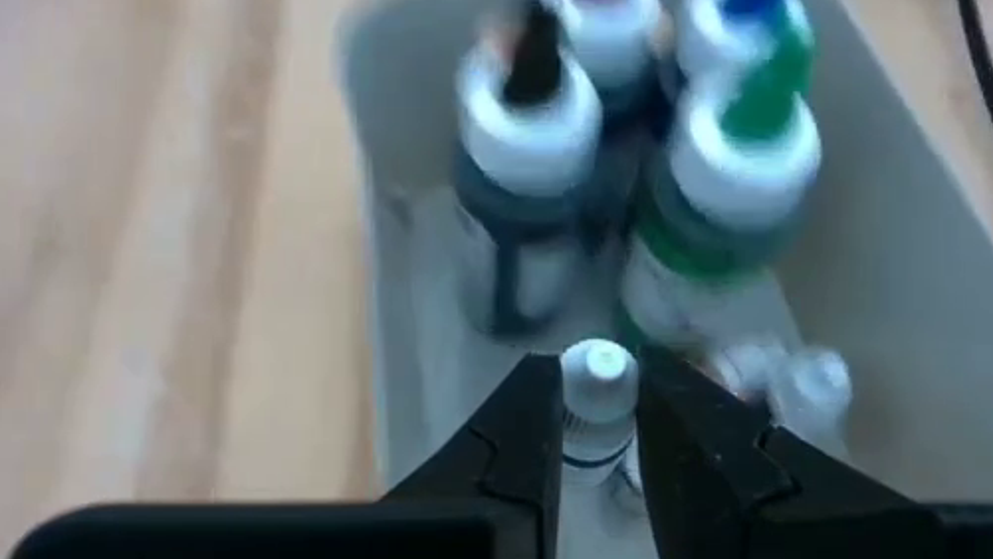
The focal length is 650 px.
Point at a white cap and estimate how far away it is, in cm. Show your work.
Position in the image: (534, 145)
Opposite edges: (460, 116), (598, 129)
Size in pixels = √((598 − 460)² + (129 − 116)²) = 139 px
Actual size ≈ 2.9 cm
Depth = focal length × actual size ÷ size in pixels = 650 × 2.9 ÷ 139 = 13.6 cm
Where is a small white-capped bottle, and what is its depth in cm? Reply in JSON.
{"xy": [599, 365], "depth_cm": 10.2}
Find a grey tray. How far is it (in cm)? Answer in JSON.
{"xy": [978, 427], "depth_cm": 14.6}
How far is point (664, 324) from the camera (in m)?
0.175
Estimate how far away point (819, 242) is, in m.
0.195
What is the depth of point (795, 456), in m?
0.067
